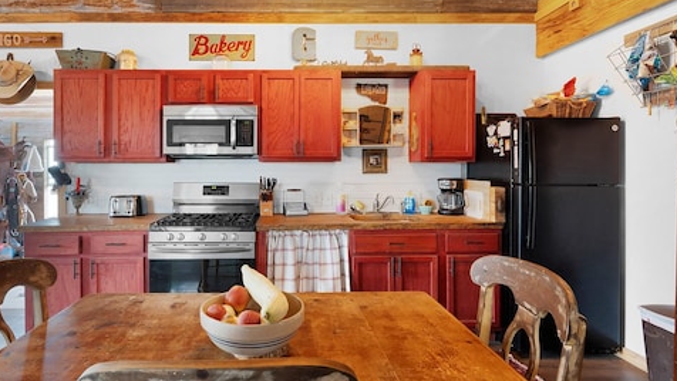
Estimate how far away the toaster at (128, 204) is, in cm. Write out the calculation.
Edge pixels: (108, 208), (144, 208)
Real size ~ 32.4 cm
Apparent size = 144 - 108 = 36 px
Focal length ~ 430 px
Depth = focal length * real size / apparent size = 430 * 32.4 / 36 = 387.0 cm
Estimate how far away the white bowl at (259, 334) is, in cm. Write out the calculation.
Edge pixels: (199, 324), (303, 322)
Real size ~ 25.5 cm
Apparent size = sqrt((303 - 199)**2 + (324 - 322)**2) = 104 px
Depth = focal length * real size / apparent size = 430 * 25.5 / 104 = 105.4 cm
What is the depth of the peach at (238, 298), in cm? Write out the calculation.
Edge pixels: (227, 291), (247, 307)
Real size ~ 7.1 cm
Apparent size = sqrt((247 - 227)**2 + (307 - 291)**2) = 26 px
Depth = focal length * real size / apparent size = 430 * 7.1 / 26 = 117.4 cm
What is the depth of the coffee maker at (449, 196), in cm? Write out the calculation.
Edge pixels: (450, 177), (450, 215)
Real size ~ 33.5 cm
Apparent size = 215 - 177 = 38 px
Depth = focal length * real size / apparent size = 430 * 33.5 / 38 = 379.1 cm
